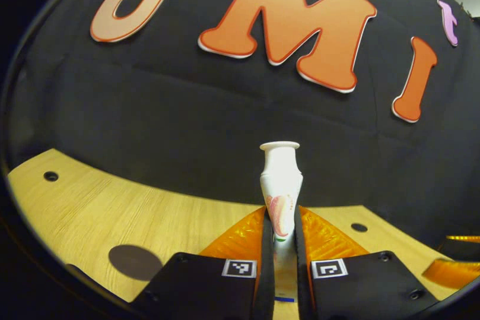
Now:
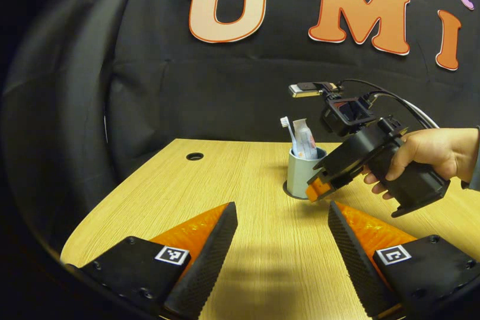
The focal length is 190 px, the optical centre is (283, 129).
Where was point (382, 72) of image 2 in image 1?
[303, 113]
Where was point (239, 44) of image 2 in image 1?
[118, 46]
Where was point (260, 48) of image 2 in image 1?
[138, 55]
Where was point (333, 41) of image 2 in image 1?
[232, 54]
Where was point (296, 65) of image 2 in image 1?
[173, 85]
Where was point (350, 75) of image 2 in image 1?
[250, 114]
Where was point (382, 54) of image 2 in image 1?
[311, 87]
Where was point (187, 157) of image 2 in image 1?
[44, 175]
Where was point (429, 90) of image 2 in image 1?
[374, 145]
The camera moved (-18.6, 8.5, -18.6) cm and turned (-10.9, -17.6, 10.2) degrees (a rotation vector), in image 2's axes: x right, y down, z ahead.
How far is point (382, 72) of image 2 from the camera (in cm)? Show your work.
Match in image 1: (303, 113)
Lens distortion: too large to triangulate
Estimated depth ≈ 56.6 cm
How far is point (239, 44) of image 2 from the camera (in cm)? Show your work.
Match in image 1: (118, 46)
Lens distortion: too large to triangulate
Estimated depth ≈ 52.5 cm
